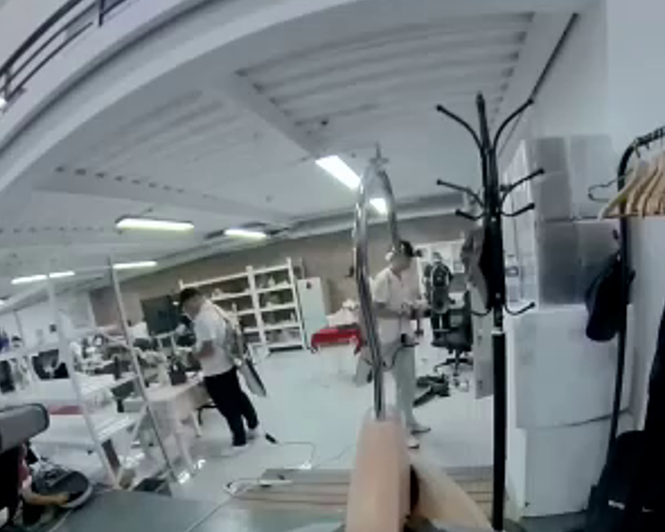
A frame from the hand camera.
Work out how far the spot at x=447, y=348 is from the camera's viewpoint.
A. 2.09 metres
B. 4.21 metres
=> B.
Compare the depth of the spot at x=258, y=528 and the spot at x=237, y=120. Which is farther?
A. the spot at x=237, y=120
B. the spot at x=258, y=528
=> A.
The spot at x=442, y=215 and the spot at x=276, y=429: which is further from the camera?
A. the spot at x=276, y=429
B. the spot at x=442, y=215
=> B.
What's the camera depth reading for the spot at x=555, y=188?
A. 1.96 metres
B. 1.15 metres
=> B.
